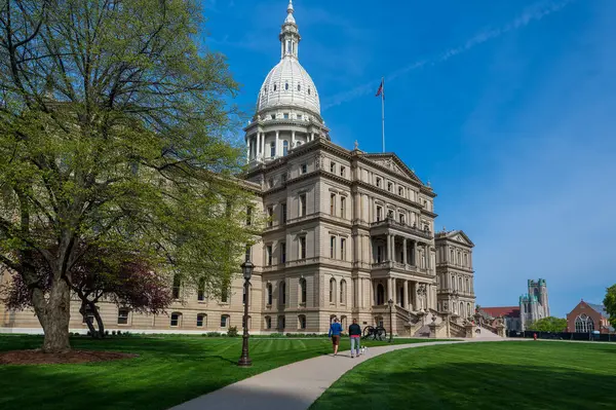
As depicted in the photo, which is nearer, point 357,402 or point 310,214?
point 357,402

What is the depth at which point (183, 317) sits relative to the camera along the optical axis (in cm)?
5484

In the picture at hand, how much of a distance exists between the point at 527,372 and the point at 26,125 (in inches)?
828

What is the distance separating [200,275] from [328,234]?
35074mm

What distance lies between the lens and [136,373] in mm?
15539

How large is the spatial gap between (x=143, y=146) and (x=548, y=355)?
86.6ft

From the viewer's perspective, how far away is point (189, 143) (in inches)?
842

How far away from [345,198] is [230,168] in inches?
1485

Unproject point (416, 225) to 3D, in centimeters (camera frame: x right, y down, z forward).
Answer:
(1526, 289, 6769)

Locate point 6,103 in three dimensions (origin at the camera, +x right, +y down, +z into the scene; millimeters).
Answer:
(-10993, -3708, 17531)

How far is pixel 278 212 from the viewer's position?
62125mm

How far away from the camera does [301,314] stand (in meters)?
55.5

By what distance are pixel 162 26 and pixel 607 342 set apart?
61.3 m

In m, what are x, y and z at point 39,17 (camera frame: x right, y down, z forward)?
(-10.44, -7.27, 18.69)

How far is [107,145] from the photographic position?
59.8 feet

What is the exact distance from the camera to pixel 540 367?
21047 millimetres

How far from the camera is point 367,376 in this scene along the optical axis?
16.1 m

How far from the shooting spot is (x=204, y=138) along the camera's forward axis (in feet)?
70.5

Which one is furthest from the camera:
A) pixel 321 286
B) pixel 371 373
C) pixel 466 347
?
pixel 321 286

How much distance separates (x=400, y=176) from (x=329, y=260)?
60.2 ft

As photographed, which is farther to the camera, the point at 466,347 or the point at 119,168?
the point at 466,347

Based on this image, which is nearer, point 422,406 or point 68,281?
point 422,406

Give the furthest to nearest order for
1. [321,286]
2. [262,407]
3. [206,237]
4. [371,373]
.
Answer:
[321,286] > [206,237] > [371,373] > [262,407]
